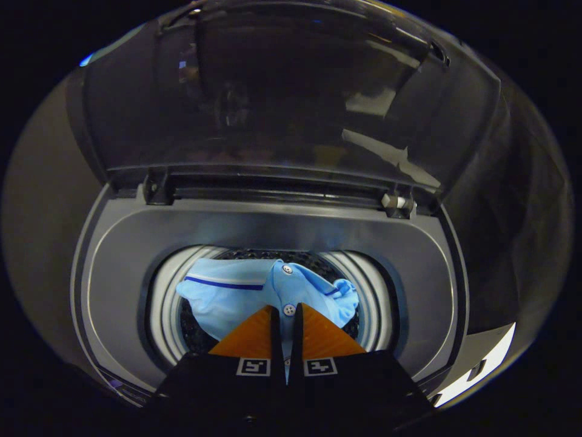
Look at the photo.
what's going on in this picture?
a gripper with orange fingers is reaching into an open top-loading washing machine at a light blue piece of clothing with buttons.

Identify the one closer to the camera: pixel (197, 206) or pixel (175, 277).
pixel (197, 206)

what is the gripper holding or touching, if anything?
it looks to be at the light blue buttoned garment, with some of the fabric between its fingers.

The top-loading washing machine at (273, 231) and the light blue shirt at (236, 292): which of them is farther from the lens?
the top-loading washing machine

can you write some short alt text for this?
a robot gripper at a light blue buttoned garment in an open top-loading washer.

